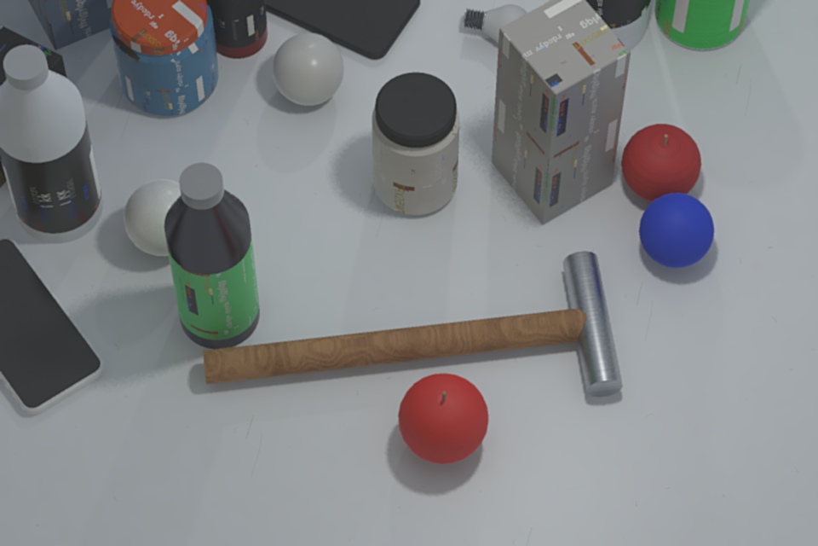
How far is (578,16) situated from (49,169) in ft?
1.31

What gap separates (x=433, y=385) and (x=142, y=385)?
224 mm

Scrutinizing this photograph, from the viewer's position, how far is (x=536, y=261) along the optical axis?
1.79 meters

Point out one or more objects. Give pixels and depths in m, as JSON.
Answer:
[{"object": "bottle", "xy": [47, 150], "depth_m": 1.688}, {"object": "jar", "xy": [415, 143], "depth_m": 1.723}]

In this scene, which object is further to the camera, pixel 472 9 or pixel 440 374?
pixel 472 9

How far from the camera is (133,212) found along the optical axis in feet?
5.76

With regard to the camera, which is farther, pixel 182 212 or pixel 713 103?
pixel 713 103

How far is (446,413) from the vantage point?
1660 millimetres

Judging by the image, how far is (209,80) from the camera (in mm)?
1843

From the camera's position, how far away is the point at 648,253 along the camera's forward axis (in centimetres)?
176.9

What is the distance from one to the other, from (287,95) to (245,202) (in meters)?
0.09

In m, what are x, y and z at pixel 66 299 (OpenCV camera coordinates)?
(-0.259, 0.020, 1.774)

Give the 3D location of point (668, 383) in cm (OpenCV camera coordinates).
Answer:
(19.3, 8.2, 173.9)

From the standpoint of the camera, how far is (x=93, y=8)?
1867 millimetres

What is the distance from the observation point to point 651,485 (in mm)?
1697

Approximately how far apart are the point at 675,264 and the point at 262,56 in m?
0.38

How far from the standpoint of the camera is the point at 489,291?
177.8 centimetres
